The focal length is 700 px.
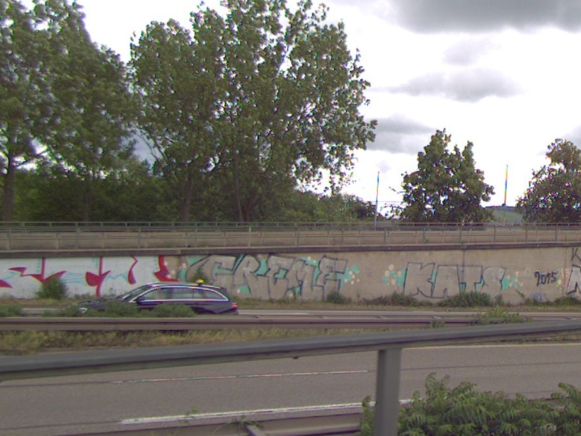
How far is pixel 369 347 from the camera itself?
1905cm

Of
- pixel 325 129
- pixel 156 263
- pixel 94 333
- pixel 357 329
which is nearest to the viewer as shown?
pixel 94 333

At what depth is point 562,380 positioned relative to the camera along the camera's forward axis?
14.5m

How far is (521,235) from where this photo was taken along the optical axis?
1620 inches

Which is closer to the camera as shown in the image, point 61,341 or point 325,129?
point 61,341

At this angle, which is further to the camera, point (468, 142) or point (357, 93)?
point (468, 142)

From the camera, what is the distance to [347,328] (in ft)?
66.5

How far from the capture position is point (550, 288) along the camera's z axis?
138 feet

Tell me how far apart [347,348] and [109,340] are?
5917mm

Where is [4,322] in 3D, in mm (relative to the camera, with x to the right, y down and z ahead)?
(-6485, 2360, 17746)

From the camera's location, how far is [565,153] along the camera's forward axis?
55950mm

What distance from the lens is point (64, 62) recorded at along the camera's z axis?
42435mm

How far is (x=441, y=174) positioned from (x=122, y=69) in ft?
72.2

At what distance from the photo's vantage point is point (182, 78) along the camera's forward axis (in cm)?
3917

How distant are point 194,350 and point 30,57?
2772 cm

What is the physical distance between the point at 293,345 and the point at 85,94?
25.9m

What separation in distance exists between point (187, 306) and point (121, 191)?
34.1 m

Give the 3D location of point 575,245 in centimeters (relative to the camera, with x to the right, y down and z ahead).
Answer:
(1847, 173, 4287)

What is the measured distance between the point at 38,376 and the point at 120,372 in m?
1.43

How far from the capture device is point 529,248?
4140 centimetres

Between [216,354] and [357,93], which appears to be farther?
[357,93]

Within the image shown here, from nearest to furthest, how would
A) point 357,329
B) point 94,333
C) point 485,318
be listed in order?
point 94,333
point 357,329
point 485,318

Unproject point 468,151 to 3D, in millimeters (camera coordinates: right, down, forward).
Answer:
(13505, -4947, 51775)
